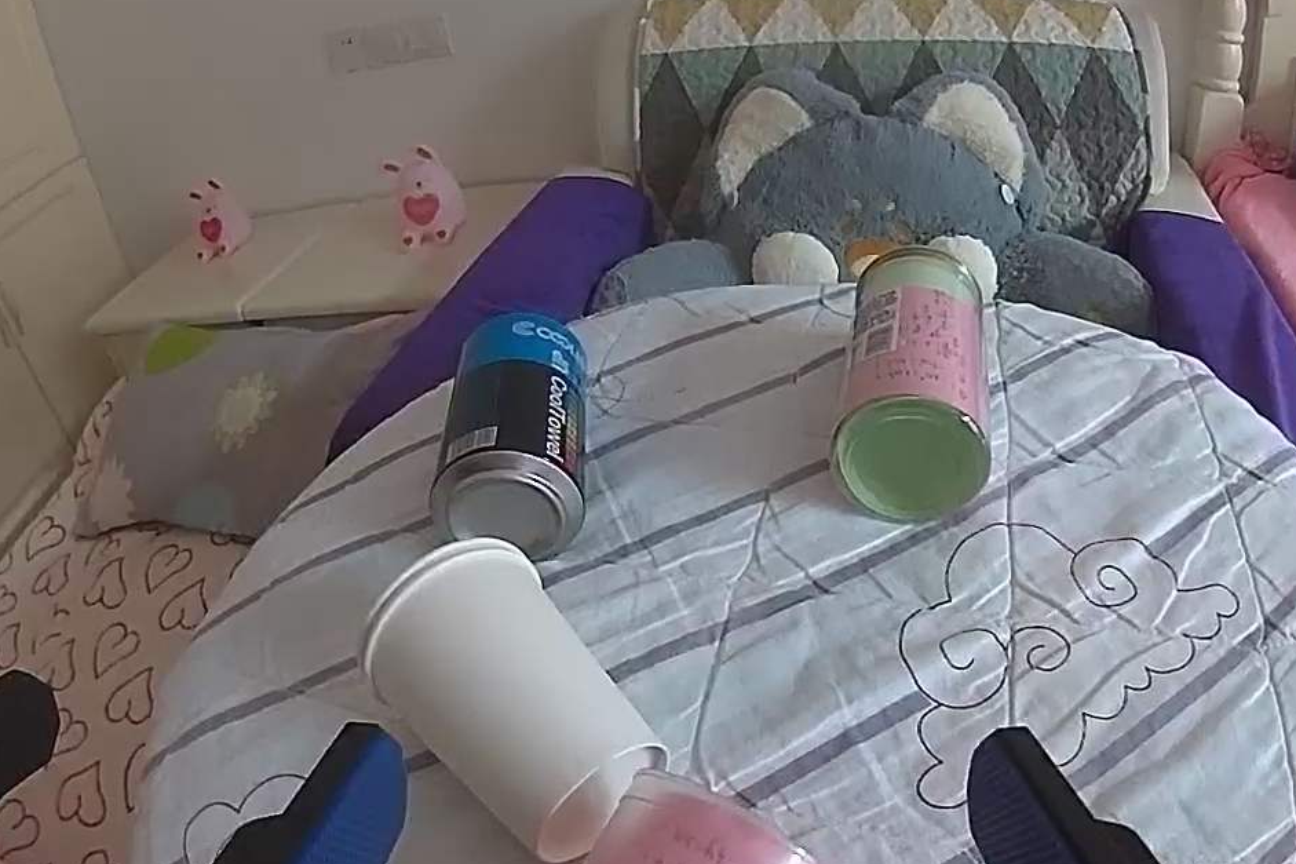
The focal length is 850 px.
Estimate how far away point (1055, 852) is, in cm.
8.5
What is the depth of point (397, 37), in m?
1.261
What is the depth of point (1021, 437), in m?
0.391
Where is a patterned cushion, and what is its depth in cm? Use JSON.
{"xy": [1069, 65], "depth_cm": 88.6}
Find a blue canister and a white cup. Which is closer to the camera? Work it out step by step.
Blue canister: at (510, 458), depth ≈ 33.6 cm
White cup: at (464, 644), depth ≈ 26.3 cm
Comparison: 26.3 < 33.6
Closer to the camera: white cup
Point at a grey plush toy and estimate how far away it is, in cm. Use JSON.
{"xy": [802, 183], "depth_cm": 91.8}
